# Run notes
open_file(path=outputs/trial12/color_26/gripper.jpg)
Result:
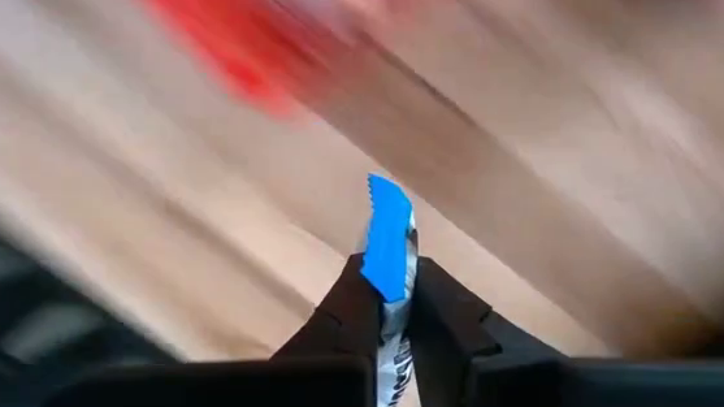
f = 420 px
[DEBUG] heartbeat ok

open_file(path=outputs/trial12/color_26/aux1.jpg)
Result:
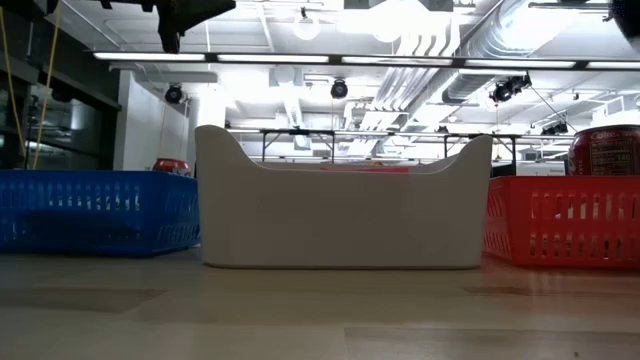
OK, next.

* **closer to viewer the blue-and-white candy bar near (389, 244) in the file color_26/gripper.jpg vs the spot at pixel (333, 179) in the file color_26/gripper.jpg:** The blue-and-white candy bar near (389, 244) in the file color_26/gripper.jpg.
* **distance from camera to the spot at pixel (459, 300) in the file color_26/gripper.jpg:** 7.9 cm.
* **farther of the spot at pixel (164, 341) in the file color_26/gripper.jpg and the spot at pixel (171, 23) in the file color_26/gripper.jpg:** The spot at pixel (164, 341) in the file color_26/gripper.jpg.
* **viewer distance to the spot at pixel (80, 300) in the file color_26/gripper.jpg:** 26.8 cm.
